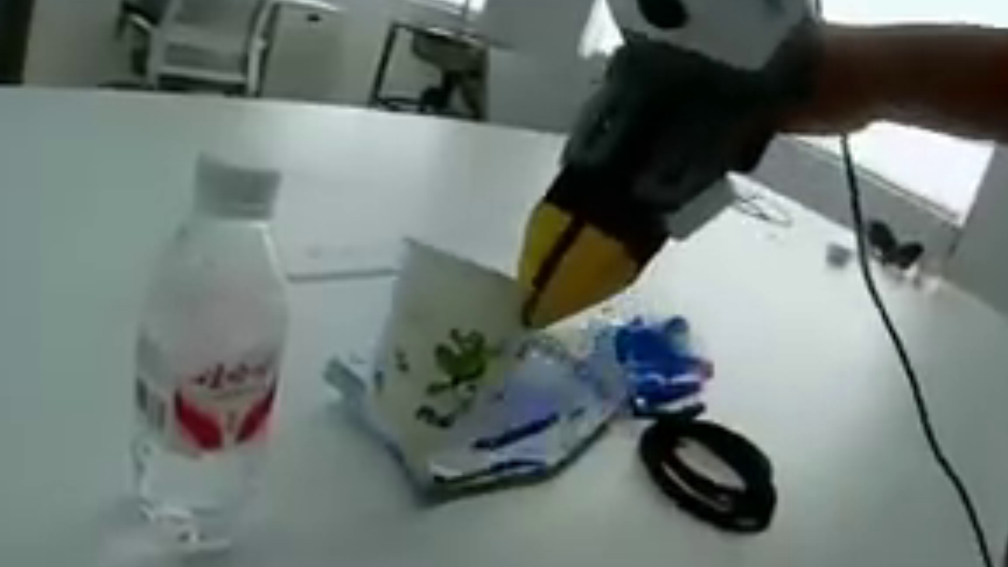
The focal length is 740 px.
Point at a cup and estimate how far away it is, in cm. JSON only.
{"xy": [456, 334], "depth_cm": 28.8}
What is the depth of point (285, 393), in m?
0.429
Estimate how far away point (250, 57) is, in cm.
294.5
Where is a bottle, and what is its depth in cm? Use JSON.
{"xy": [215, 323], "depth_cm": 25.1}
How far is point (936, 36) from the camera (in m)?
0.297
